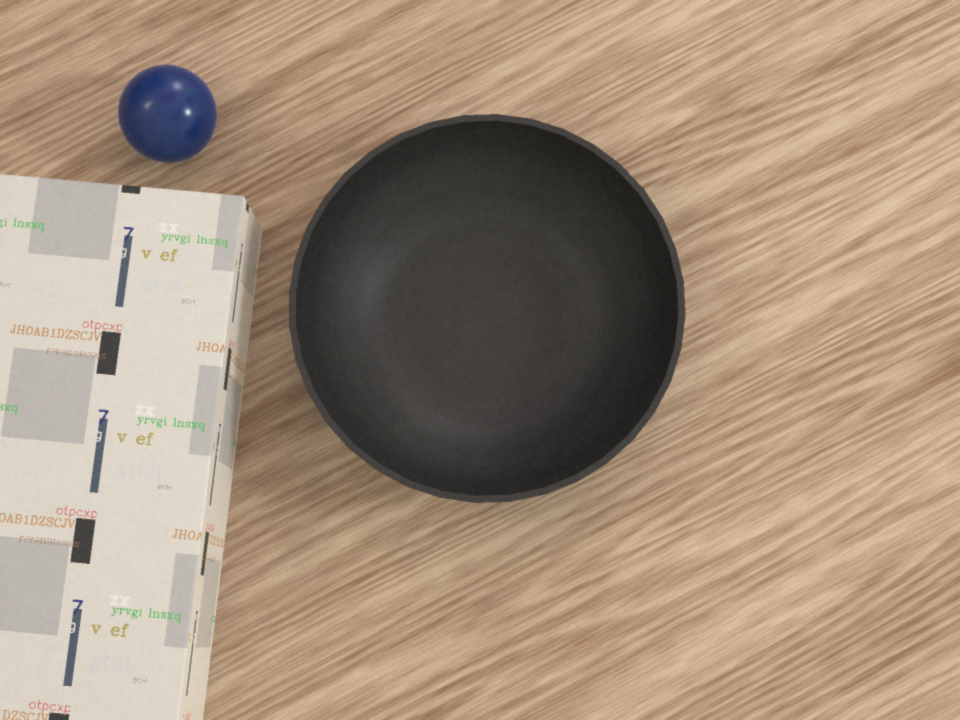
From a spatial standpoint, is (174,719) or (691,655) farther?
(691,655)

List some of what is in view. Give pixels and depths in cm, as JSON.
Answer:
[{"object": "bowl", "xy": [486, 308], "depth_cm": 71.8}]

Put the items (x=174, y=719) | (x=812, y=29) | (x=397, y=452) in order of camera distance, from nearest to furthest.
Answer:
(x=174, y=719) < (x=397, y=452) < (x=812, y=29)

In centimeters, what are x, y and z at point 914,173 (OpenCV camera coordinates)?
(20.0, -8.6, 73.1)

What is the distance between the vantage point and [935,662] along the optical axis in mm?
694

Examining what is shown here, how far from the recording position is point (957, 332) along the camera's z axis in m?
0.718

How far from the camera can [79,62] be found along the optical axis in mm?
744

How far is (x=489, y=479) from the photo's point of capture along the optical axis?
681mm

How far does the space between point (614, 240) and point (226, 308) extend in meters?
0.175

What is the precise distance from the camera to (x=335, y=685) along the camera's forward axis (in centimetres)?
69.4

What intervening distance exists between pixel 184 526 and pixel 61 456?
59 mm

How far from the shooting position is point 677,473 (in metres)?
0.709

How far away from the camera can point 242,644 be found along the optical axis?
27.46 inches

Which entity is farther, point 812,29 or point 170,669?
point 812,29

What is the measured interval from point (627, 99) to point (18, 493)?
0.325 meters

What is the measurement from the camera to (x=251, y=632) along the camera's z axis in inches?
27.49

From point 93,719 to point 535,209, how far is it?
0.291 metres

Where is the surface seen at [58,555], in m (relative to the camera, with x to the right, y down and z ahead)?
(-0.172, 0.080, 0.647)
